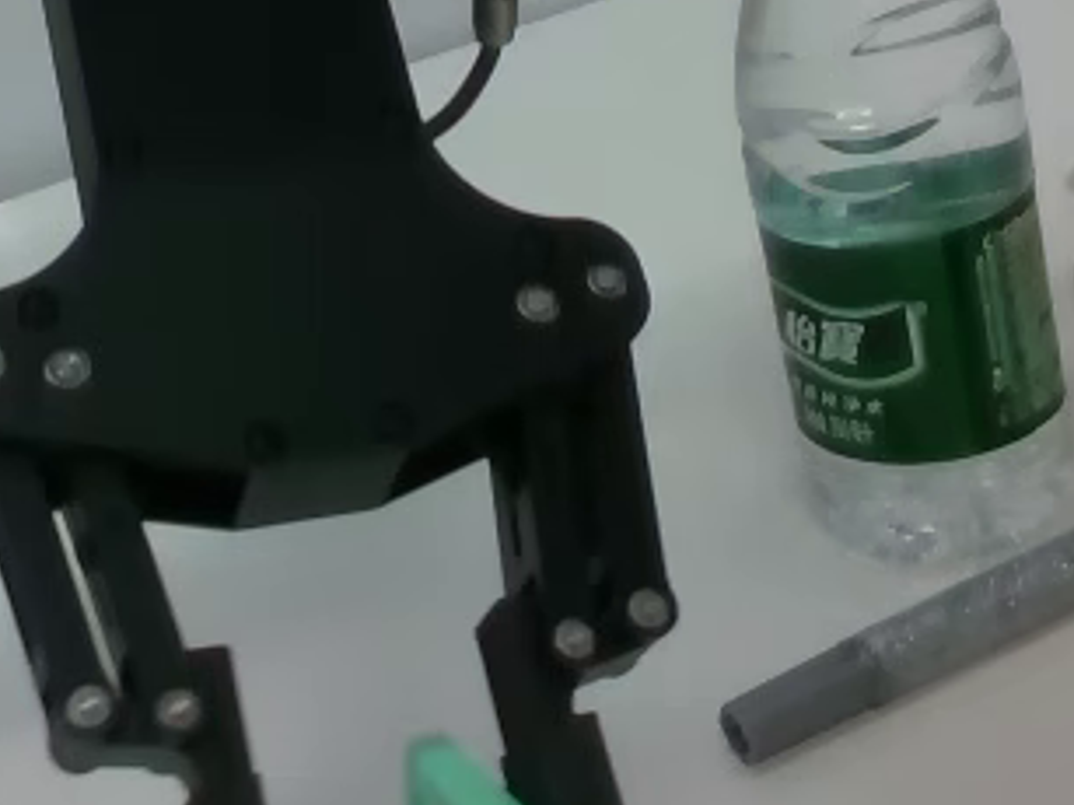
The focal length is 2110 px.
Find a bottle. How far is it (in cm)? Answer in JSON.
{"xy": [879, 92], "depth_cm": 43.7}
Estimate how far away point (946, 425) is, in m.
0.456
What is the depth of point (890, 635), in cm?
43.2
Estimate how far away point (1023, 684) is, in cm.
42.9
